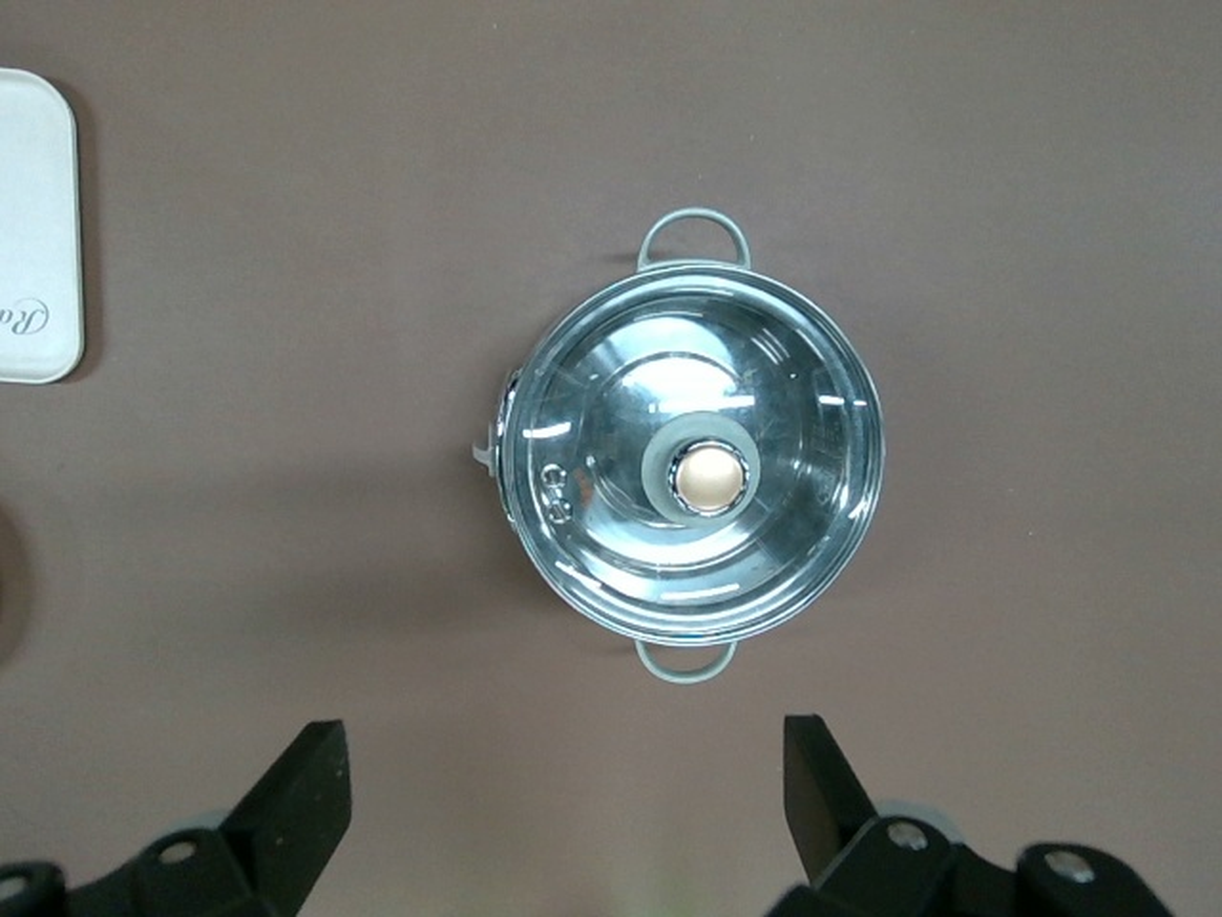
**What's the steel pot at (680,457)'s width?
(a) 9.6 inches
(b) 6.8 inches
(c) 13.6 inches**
(a)

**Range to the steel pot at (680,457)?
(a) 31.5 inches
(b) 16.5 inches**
(b)

